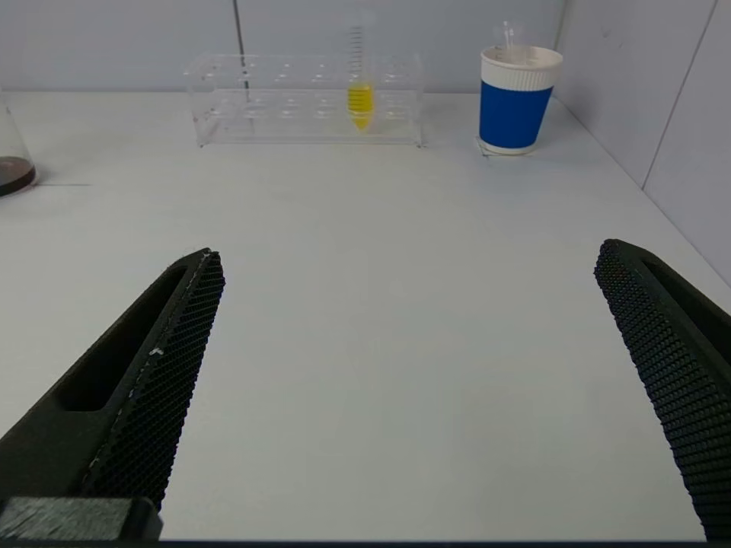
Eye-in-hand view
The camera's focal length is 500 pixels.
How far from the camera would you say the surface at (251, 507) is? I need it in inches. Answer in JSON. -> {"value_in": 8.5}
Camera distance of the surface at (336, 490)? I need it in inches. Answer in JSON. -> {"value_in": 8.8}
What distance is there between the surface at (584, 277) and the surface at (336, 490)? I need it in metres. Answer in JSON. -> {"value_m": 0.229}
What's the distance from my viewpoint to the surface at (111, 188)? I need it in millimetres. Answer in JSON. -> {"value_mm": 450}
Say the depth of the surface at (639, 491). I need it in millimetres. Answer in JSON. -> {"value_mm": 221}
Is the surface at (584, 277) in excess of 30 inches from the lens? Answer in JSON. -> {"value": false}
